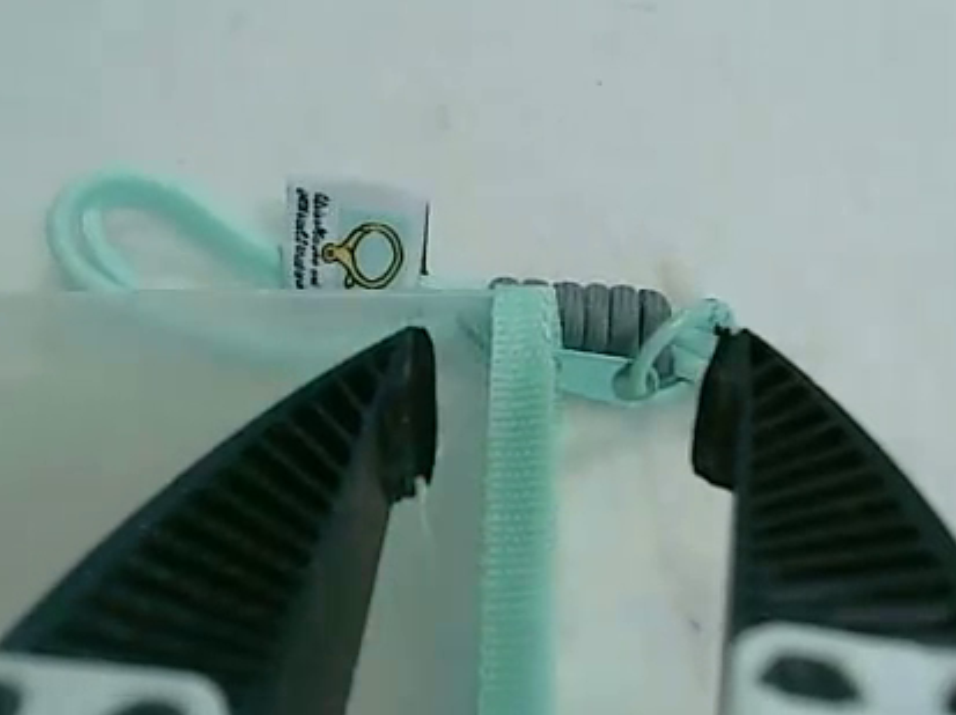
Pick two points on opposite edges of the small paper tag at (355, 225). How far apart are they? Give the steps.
True size ≈ 2.1 cm
Opposite edges: (353, 287), (357, 181)
Size in the image = sqrt((357 - 353)^2 + (287 - 181)^2) = 106 px
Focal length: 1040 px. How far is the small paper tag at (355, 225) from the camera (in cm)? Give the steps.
Distance from the camera = focal length * true size / size in the image = 1040 * 2.1 / 106 = 20.6 cm
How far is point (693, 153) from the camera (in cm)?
22.7
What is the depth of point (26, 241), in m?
0.229
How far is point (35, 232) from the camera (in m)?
0.230
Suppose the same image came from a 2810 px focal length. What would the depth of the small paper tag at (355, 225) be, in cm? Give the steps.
Distance from the camera = focal length * true size / size in the image = 2810 * 2.1 / 106 = 55.7 cm
